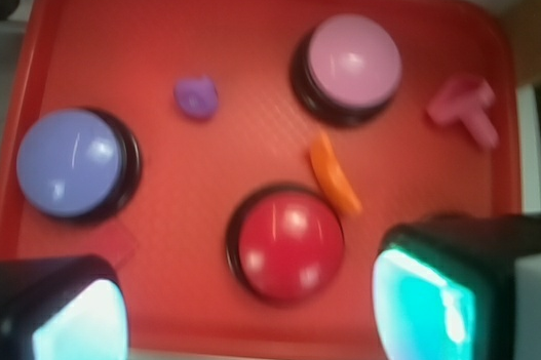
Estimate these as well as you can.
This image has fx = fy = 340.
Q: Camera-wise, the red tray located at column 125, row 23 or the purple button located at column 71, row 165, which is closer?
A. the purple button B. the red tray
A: A.
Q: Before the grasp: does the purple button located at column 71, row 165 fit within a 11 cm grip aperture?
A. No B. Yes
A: B.
